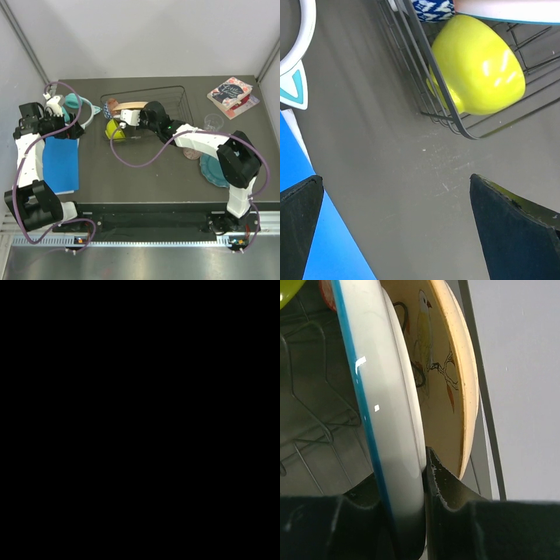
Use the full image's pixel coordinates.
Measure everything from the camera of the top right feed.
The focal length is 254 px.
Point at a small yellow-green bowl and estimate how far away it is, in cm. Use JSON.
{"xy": [478, 64], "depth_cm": 22.3}
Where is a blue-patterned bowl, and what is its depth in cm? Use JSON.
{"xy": [432, 6], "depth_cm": 24.1}
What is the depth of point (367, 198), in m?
0.316
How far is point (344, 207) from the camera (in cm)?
30.8
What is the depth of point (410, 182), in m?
0.334
